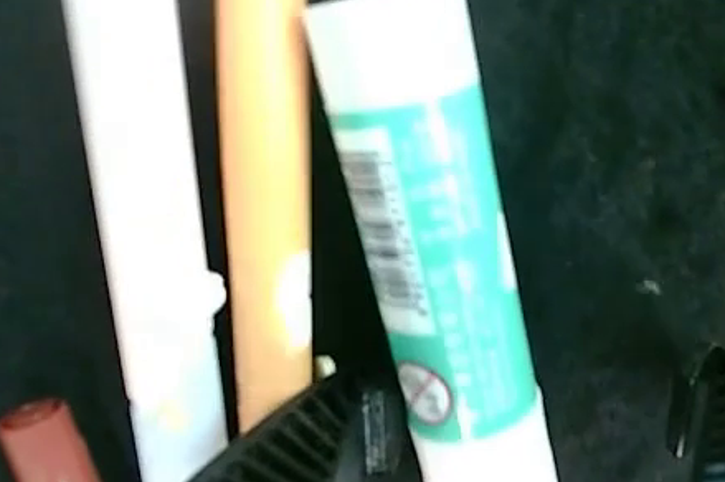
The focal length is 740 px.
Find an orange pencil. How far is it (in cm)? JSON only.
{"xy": [260, 141], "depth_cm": 11.3}
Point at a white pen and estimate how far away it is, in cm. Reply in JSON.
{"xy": [141, 187], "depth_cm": 11.4}
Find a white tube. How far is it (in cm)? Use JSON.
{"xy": [435, 273], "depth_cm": 11.1}
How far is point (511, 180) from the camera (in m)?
0.128
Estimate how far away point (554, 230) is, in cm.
13.2
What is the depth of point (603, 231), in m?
0.133
